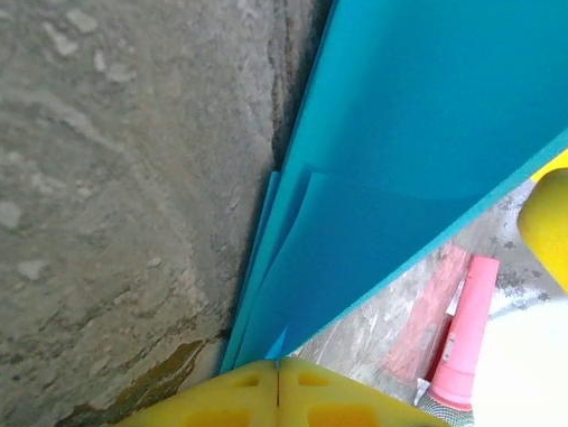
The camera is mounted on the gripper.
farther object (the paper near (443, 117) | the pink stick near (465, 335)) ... the pink stick
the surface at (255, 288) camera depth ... 0.08m
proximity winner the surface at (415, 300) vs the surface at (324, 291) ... the surface at (324, 291)
